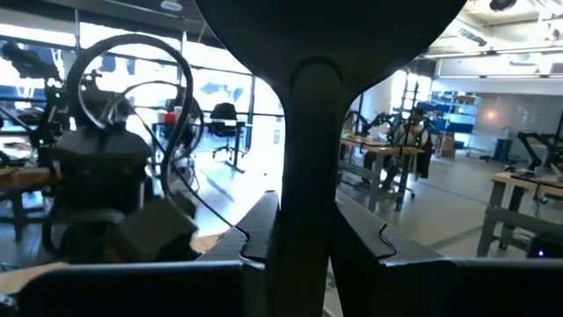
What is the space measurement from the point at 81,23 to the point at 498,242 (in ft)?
19.306

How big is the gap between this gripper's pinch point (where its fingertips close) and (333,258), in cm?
2.6

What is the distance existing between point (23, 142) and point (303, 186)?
7.303ft

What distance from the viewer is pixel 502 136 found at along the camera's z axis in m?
5.090

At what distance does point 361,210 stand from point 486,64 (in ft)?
21.403

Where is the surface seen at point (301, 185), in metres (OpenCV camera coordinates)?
(0.006, 0.009, 0.084)

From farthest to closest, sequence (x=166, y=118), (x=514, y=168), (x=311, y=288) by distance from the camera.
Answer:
(x=166, y=118)
(x=514, y=168)
(x=311, y=288)

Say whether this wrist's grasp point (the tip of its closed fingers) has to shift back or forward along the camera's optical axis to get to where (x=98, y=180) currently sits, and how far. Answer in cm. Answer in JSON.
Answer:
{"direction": "forward", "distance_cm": 9.7}

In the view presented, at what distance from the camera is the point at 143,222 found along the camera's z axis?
199 mm

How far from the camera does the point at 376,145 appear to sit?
3.410 metres

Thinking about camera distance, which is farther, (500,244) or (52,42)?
(52,42)

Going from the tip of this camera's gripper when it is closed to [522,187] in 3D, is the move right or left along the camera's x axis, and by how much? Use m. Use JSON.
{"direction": "right", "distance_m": 1.963}

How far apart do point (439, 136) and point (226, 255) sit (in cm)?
614.3

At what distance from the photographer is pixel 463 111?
5279mm

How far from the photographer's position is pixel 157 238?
196 millimetres

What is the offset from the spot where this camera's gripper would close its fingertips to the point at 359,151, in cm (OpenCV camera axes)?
(102.7, -8.2, 367.0)

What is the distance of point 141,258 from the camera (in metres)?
0.188

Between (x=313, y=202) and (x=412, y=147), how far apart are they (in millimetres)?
3975

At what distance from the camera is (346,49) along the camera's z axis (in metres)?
0.085

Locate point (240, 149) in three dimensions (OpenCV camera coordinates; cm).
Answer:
(-69.4, -11.4, 498.2)

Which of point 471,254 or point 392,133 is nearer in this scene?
point 471,254

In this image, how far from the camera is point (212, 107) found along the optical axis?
15.655 feet

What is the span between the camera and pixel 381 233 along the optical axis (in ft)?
0.232

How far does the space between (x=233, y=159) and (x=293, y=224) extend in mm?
4951

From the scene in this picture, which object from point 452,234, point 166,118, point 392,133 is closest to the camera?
point 452,234

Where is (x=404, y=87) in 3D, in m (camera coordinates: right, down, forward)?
(1.973, -1.087, 4.556)

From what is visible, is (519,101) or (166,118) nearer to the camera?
(166,118)
